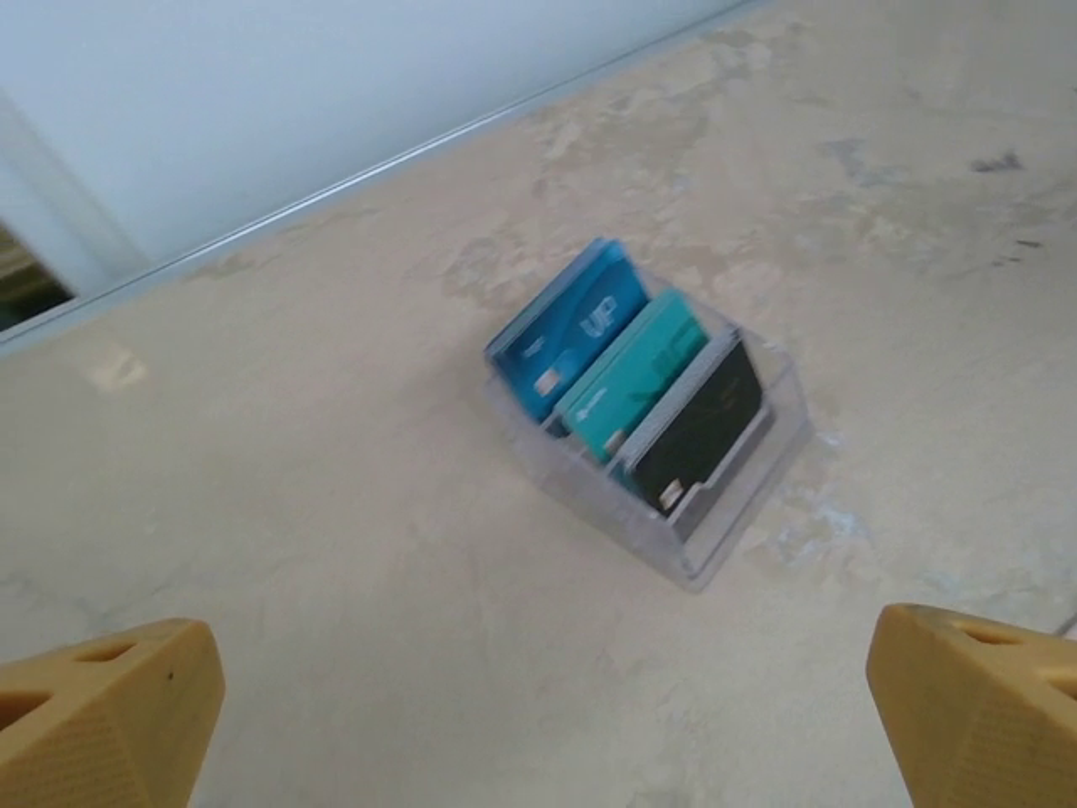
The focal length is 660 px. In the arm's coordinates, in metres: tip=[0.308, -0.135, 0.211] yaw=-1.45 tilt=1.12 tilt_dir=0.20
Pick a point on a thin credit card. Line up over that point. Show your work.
Thin credit card: at (682, 441)
Going straight down, the gripper lands at: (616, 806)
Offset right in the picture ≈ 0.040 m
Offset up in the picture ≈ 0.129 m
Picture right, in the arm's axes = (cos(yaw), sin(yaw)) = (cos(-1.45), sin(-1.45)) = (0.121, -0.993)
Picture up, in the arm's axes = (-sin(yaw), cos(yaw)) = (0.993, 0.121)
Move = offset right × picture right + offset up × picture up = 0.040 × (0.121, -0.993) + 0.129 × (0.993, 0.121) = (0.133, -0.024) m
Target = tip + move = (0.308, -0.135) + (0.133, -0.024) = (0.441, -0.159) m
Distance to move = √(0.133² + (-0.024)²) = 0.135 m
Lined up to begin with (within 0.02 m)? 0.135 ≥ 0.02, so no
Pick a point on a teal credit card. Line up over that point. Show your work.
Teal credit card: at (648, 354)
Going straight down, the gripper lands at: (616, 806)
Offset right in the picture ≈ 0.030 m
Offset up in the picture ≈ 0.172 m
Picture right, in the arm's axes = (cos(yaw), sin(yaw)) = (cos(-1.45), sin(-1.45)) = (0.121, -0.993)
Picture up, in the arm's axes = (-sin(yaw), cos(yaw)) = (0.993, 0.121)
Move = offset right × picture right + offset up × picture up = 0.030 × (0.121, -0.993) + 0.172 × (0.993, 0.121) = (0.174, -0.009) m
Target = tip + move = (0.308, -0.135) + (0.174, -0.009) = (0.482, -0.144) m
Distance to move = √(0.174² + (-0.009)²) = 0.174 m
Lined up to begin with (within 0.02 m)? 0.174 ≥ 0.02, so no
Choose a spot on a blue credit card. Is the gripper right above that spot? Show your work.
Blue credit card: at (566, 327)
Going straight down, the gripper lands at: (616, 806)
Offset right in the picture ≈ -0.007 m
Offset up in the picture ≈ 0.182 m
Picture right, in the arm's axes = (cos(yaw), sin(yaw)) = (cos(-1.45), sin(-1.45)) = (0.121, -0.993)
Picture up, in the arm's axes = (-sin(yaw), cos(yaw)) = (0.993, 0.121)
Move = offset right × picture right + offset up × picture up = -0.007 × (0.121, -0.993) + 0.182 × (0.993, 0.121) = (0.180, 0.029) m
Target = tip + move = (0.308, -0.135) + (0.180, 0.029) = (0.488, -0.106) m
Distance to move = √(0.180² + 0.029²) = 0.182 m
Lined up (within 0.02 m)? 0.182 ≥ 0.02, so no
